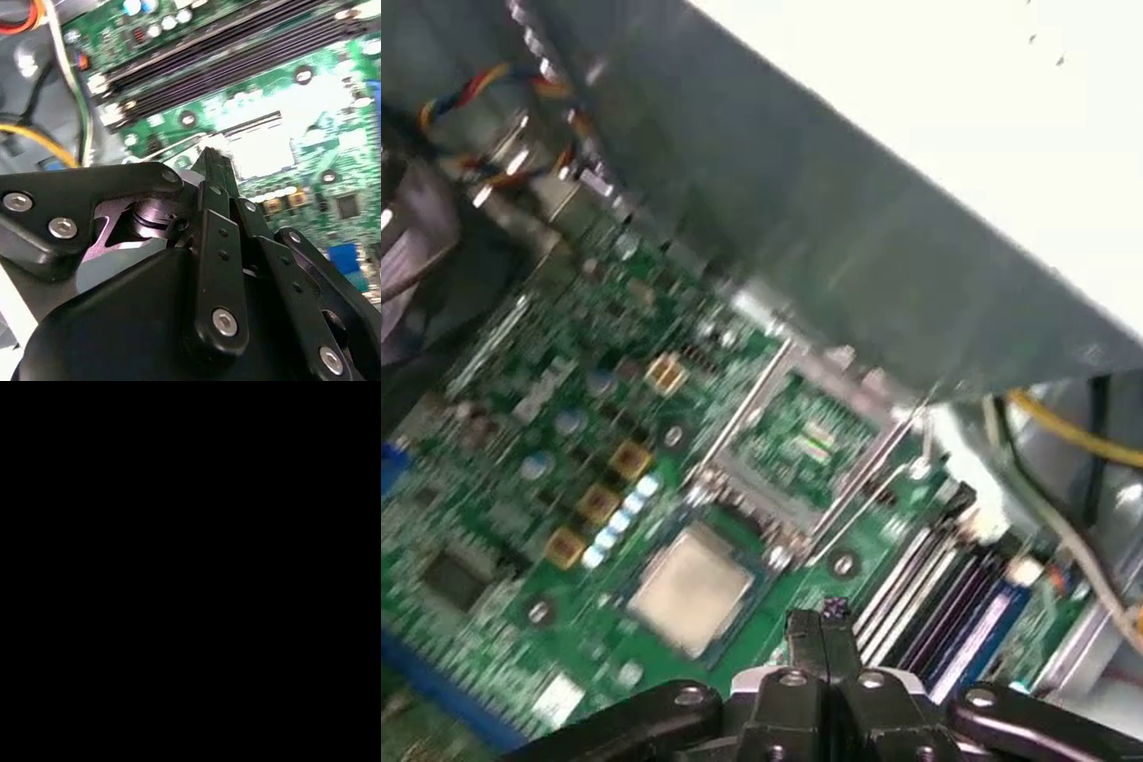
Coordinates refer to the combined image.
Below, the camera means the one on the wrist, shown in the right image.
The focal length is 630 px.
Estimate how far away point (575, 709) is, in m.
0.21
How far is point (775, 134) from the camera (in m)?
0.11
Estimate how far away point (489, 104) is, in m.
0.17
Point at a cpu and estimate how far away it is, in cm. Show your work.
Pixel: (693, 589)
Opposite edges: (659, 633), (729, 547)
Apparent size = √((729 − 659)² + (633 − 547)²) = 111 px
Actual size ≈ 3.7 cm
Depth = focal length × actual size ÷ apparent size = 630 × 3.7 ÷ 111 = 21.0 cm
